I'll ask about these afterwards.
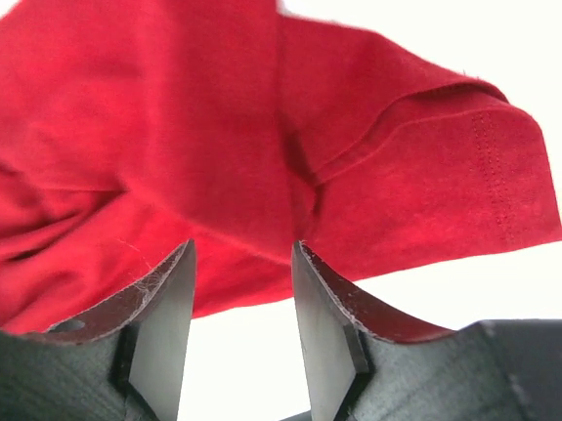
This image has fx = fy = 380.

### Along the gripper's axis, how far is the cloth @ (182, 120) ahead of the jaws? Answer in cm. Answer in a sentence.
The forward offset of the cloth @ (182, 120) from the gripper's fingertips along the gripper's pointing direction is 7.0 cm.

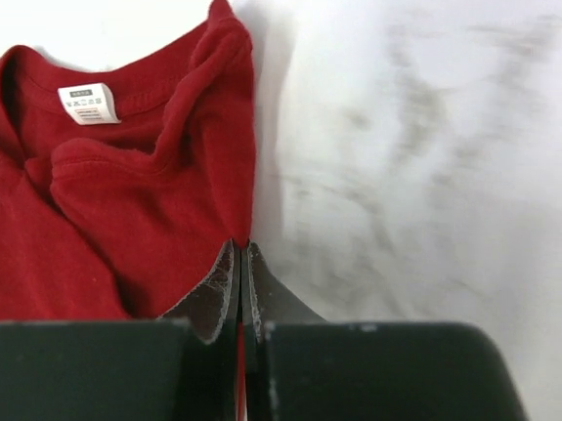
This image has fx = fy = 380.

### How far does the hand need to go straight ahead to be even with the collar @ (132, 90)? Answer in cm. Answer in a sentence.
The forward offset of the collar @ (132, 90) from the gripper's fingertips along the gripper's pointing direction is 7.7 cm.

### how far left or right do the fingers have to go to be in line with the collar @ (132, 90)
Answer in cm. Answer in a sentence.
The side offset from the fingertips to the collar @ (132, 90) works out to 5.3 cm to the left.

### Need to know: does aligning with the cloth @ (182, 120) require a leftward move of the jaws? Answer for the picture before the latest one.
yep

